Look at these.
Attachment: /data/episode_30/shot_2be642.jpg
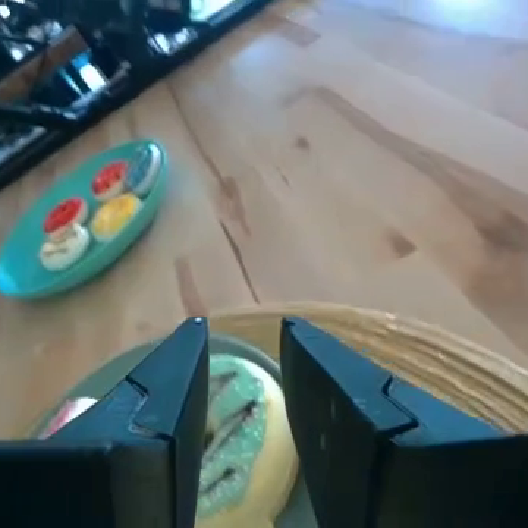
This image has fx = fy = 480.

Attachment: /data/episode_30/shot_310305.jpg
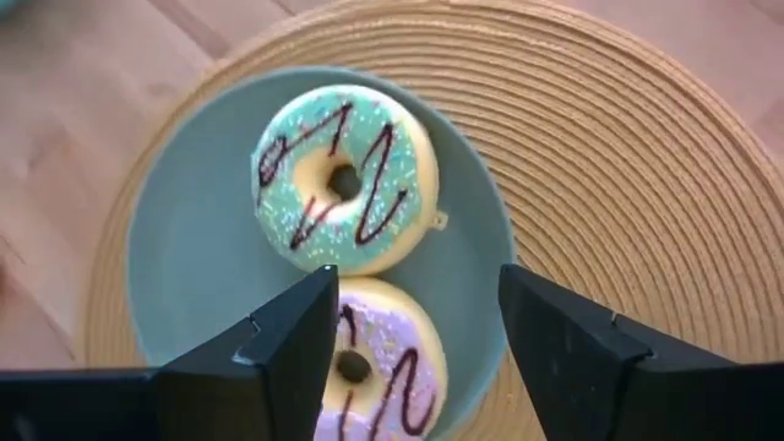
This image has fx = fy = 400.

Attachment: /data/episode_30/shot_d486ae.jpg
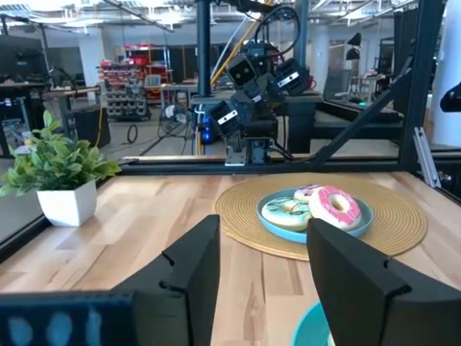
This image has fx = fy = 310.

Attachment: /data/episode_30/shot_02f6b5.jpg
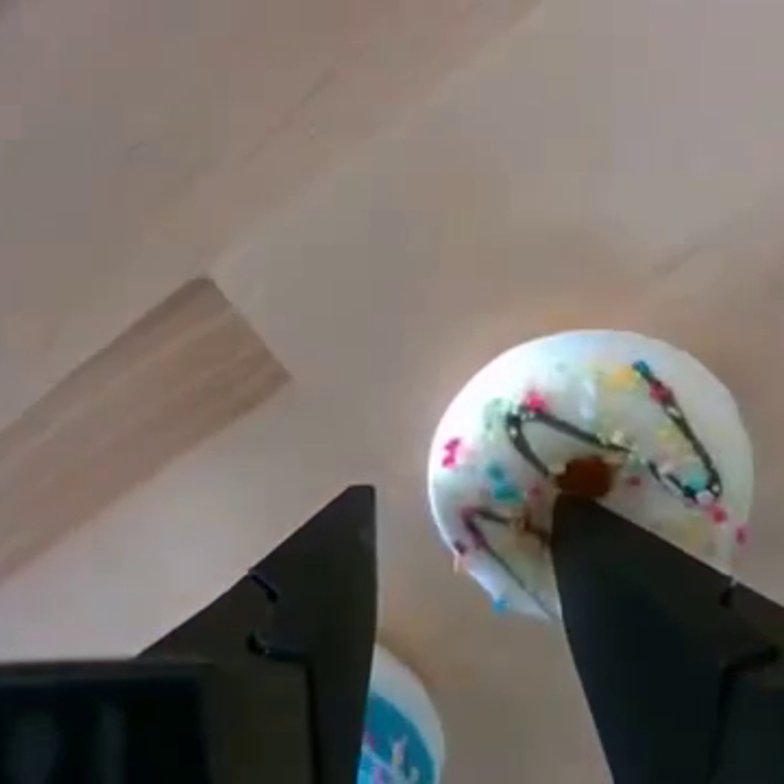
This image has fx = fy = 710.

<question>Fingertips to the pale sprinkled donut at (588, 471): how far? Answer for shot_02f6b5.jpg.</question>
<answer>1.9 centimetres</answer>
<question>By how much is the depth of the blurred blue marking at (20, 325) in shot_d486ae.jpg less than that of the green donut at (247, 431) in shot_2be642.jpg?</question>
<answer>14.8 centimetres</answer>
